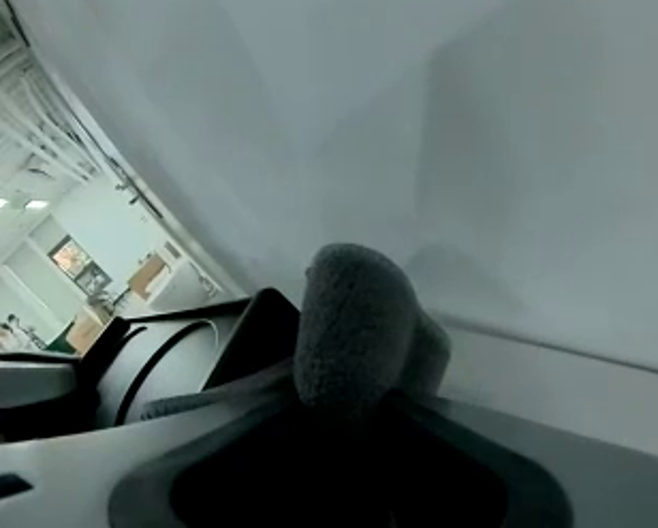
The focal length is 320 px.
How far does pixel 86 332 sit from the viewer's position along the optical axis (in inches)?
210.53

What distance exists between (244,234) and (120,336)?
0.627ft

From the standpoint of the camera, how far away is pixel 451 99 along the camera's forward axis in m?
0.09

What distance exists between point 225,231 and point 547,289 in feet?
1.39

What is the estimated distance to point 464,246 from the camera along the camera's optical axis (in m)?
0.14

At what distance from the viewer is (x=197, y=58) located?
0.17 meters

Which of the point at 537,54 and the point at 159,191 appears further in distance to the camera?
the point at 159,191

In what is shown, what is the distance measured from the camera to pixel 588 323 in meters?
0.12

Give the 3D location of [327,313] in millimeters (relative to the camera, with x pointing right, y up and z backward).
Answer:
(0, -16, -104)

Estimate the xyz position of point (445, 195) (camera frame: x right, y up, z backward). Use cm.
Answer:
(4.9, 2.9, -12.9)

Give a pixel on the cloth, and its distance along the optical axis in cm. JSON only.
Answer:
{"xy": [357, 315], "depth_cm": 10.2}

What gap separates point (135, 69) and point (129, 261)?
6.57 meters

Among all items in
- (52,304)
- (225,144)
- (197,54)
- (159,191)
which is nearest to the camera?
(197,54)

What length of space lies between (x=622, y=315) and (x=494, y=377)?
0.08 metres

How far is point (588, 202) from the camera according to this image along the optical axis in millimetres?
85

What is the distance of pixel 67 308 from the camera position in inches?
214.33

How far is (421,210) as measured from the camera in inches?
5.81

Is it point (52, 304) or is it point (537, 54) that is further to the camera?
point (52, 304)
